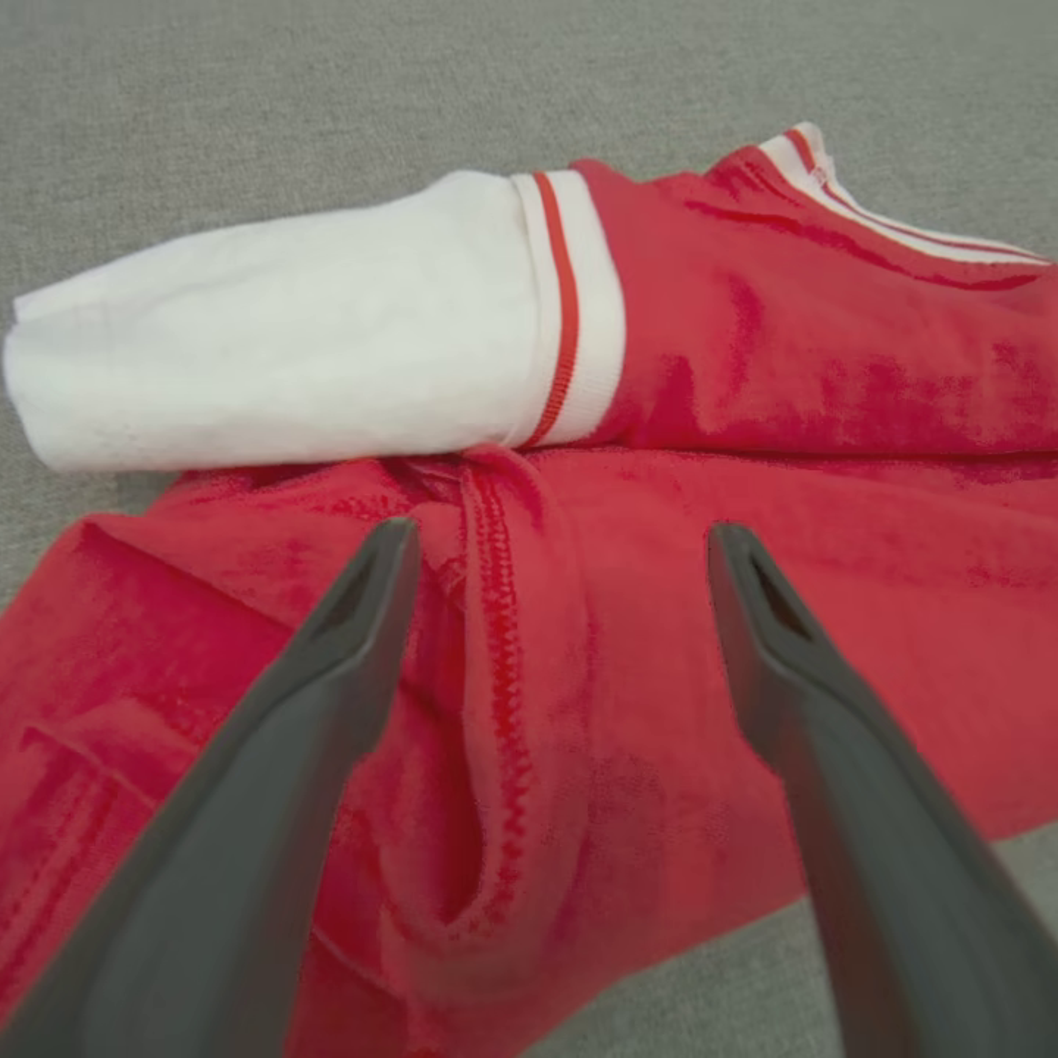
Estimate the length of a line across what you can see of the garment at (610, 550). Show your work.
Actual span ≈ 13.0 cm
Endpoints: (510, 281), (747, 919)
Span in pixels = sqrt((747 - 510)^2 + (919 - 281)^2) = 681 px
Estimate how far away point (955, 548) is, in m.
0.157
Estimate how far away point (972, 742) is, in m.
0.140
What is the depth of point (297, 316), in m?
0.136
